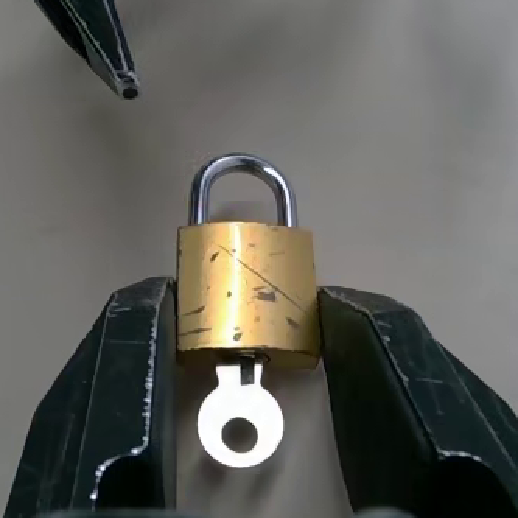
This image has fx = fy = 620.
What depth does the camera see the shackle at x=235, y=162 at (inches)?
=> 4.7
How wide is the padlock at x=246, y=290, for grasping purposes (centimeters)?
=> 2.3
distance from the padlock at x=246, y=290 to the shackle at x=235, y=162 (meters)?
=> 0.033
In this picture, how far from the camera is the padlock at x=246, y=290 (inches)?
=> 3.8
